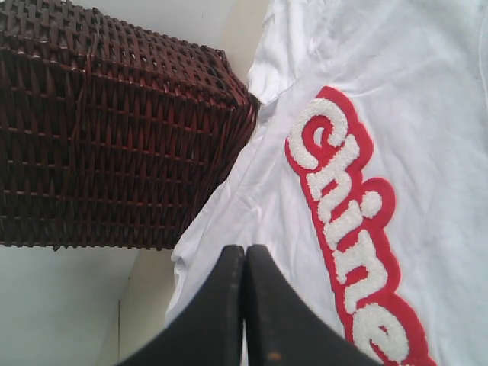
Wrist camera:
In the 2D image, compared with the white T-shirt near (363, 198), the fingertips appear lower.
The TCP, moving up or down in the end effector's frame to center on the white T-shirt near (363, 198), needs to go 0.045 metres down.
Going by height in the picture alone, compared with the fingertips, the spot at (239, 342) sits lower.
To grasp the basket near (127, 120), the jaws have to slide left.
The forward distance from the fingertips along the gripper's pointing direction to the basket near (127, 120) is 0.332 metres.
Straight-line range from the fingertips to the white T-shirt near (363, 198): 0.187 metres.
